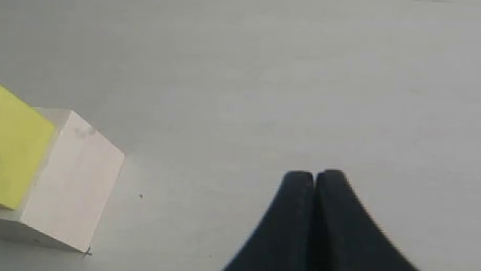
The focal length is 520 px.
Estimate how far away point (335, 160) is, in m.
0.399
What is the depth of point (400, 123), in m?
0.405
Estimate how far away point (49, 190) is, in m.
0.353
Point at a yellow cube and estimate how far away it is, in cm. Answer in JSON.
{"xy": [13, 136], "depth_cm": 32.6}
